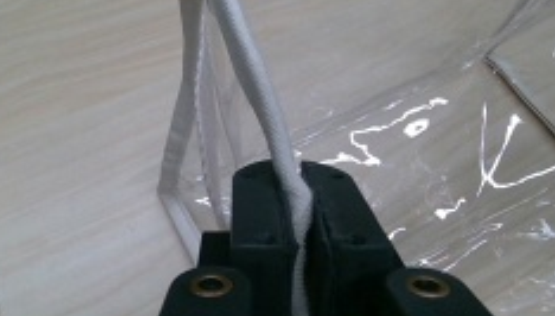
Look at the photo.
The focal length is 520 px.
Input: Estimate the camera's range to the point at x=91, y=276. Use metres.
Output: 0.273
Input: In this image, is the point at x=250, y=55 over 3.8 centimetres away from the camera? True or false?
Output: True.
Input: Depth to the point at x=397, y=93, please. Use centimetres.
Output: 35.0
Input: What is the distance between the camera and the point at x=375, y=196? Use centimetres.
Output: 31.3
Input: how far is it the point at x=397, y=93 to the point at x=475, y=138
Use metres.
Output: 0.057
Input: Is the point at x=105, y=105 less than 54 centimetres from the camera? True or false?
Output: True.
